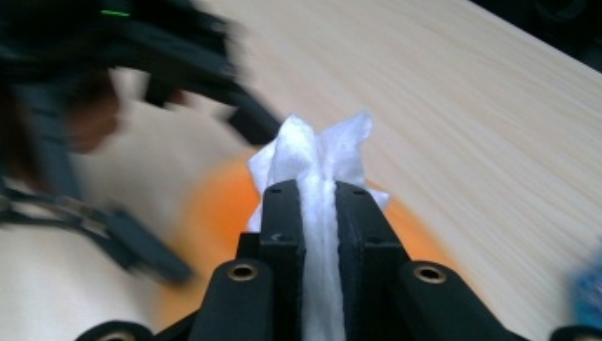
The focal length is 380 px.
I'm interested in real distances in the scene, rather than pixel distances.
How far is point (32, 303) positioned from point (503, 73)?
46.1 cm

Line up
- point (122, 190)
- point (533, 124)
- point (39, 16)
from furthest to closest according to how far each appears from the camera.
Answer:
point (533, 124) → point (122, 190) → point (39, 16)

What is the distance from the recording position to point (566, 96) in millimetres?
404

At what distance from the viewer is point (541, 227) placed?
28.4cm

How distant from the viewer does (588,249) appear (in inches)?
10.87

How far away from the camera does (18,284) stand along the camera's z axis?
0.658 ft

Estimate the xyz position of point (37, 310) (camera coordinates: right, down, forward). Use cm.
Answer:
(-14.4, 7.6, 19.3)

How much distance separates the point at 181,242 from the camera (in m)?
0.229

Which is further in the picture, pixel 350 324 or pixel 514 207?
pixel 514 207

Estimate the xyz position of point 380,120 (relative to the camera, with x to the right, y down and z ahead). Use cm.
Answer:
(6.9, -4.3, 33.9)

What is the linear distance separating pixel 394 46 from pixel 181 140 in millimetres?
263

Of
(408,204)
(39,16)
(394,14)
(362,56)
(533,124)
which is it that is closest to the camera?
(39,16)

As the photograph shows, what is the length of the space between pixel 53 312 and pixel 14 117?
0.117m

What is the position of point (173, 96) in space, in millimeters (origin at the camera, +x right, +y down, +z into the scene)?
(-66, -38, 192)

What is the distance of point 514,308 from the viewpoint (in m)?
0.237

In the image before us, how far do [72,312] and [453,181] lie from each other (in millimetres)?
274

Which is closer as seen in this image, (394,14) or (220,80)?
(220,80)

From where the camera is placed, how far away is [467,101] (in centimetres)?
37.5

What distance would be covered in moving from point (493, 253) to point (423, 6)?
1.190ft

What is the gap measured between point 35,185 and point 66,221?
0.041 meters

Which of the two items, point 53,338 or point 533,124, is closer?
point 53,338

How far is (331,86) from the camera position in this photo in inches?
14.34

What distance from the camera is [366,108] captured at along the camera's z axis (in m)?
0.348
